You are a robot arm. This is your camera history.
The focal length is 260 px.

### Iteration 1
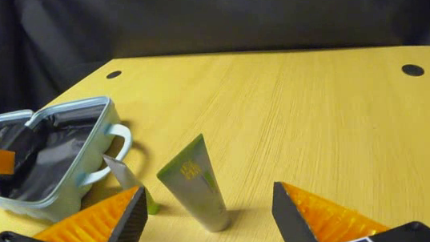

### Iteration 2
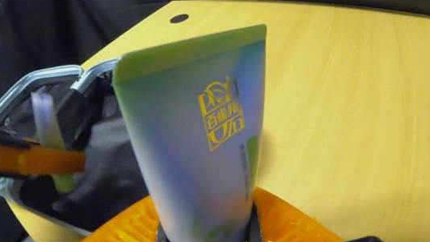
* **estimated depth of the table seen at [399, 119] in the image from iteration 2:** 29 centimetres
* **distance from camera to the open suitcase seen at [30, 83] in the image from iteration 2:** 46 centimetres
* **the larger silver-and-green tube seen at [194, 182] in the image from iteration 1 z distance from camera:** 23 centimetres
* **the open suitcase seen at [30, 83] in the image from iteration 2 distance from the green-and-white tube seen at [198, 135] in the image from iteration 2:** 56 centimetres
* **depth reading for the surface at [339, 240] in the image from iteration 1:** 9 centimetres
